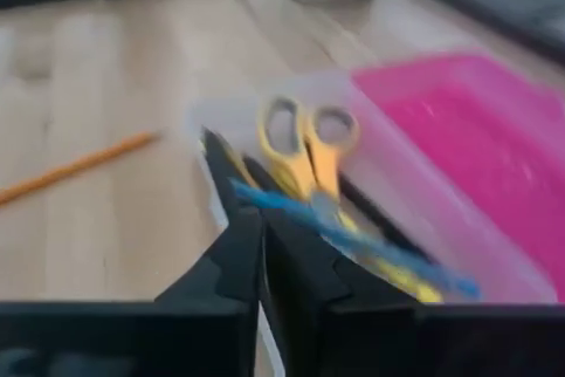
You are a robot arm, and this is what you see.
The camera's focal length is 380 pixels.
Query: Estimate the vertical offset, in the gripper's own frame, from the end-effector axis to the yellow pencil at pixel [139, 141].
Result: 35 millimeters down
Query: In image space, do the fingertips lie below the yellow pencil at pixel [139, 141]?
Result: yes
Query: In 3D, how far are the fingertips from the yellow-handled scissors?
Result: 160 millimeters
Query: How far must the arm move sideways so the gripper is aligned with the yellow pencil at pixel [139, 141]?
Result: 84 millimeters to the left
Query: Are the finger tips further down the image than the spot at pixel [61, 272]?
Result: no
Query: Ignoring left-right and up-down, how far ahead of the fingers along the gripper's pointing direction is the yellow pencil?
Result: 202 millimeters
